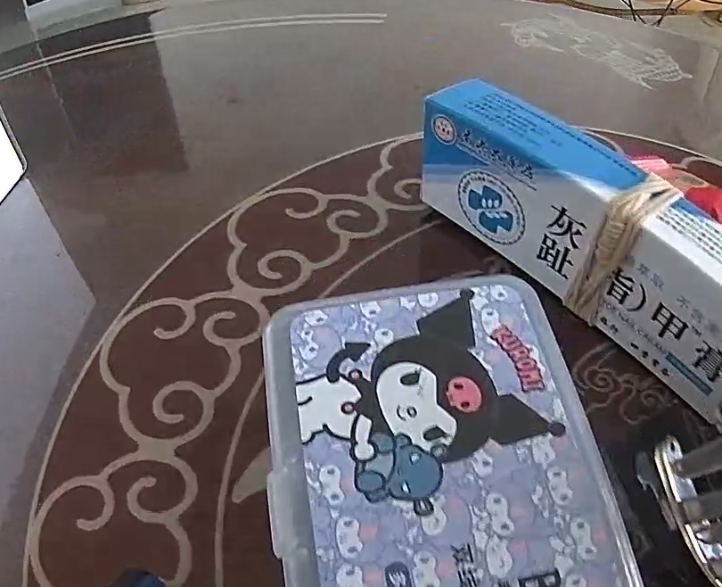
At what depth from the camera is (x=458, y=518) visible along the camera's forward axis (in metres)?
0.09

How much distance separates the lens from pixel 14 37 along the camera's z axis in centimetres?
252.4

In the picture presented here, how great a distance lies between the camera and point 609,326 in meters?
0.14

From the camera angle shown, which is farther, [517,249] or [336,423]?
[517,249]

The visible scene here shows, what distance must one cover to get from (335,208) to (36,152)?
7.45 inches

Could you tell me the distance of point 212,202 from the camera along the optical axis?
8.18 inches

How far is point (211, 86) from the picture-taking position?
0.925 ft

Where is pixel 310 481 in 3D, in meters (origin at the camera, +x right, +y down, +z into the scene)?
(-0.009, 0.033, 0.095)

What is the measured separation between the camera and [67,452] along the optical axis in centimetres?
13.9

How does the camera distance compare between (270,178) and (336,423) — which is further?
(270,178)

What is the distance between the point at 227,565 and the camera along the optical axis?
4.56 inches

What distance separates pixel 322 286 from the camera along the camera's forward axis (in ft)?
0.57

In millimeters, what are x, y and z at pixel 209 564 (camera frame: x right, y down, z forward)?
(-37, 63, 116)

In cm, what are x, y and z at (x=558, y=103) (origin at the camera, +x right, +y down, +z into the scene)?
(9.5, -9.9, 25.1)

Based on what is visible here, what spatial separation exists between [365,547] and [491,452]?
29 mm

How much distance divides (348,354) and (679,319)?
8.3 centimetres

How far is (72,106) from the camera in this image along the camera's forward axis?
11.67 inches

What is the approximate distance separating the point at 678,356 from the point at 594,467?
5.4 cm

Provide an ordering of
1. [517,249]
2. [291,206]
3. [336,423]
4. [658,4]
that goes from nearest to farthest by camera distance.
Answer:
[336,423]
[517,249]
[291,206]
[658,4]

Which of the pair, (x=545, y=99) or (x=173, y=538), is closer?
(x=173, y=538)

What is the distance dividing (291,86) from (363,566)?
245 millimetres

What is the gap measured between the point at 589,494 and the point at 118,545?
113 mm

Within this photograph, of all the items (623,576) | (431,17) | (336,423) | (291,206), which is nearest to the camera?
(623,576)
